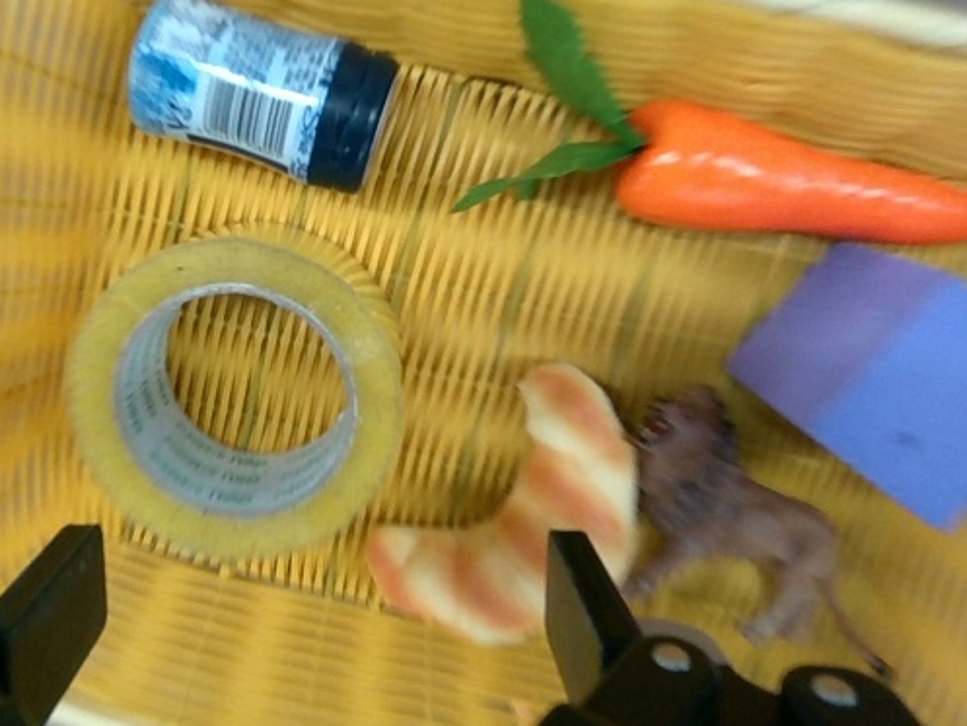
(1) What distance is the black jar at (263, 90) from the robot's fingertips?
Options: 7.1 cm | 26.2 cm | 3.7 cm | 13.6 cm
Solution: 13.6 cm
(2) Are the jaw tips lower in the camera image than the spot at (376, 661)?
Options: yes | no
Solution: no
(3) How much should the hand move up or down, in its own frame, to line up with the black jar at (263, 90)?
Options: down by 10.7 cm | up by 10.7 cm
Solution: up by 10.7 cm
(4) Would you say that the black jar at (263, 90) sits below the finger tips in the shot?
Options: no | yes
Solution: no
